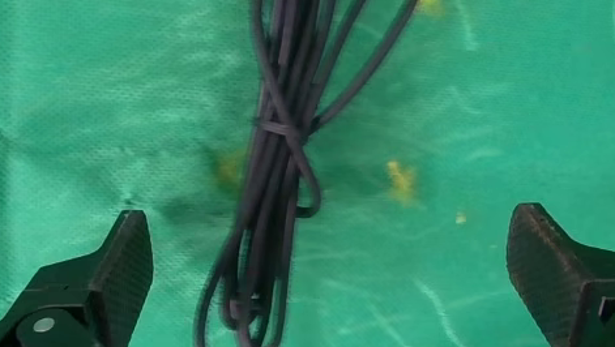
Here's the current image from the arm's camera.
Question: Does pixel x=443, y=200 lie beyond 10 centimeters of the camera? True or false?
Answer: true

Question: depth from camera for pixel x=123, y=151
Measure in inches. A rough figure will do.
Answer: 6 inches

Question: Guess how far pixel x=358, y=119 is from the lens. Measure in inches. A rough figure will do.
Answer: 7 inches

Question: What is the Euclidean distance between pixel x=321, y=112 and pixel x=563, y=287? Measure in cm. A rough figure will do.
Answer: 8 centimeters

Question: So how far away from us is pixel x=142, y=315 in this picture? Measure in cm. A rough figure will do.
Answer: 16 centimeters

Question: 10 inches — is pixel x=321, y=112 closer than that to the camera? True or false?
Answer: true

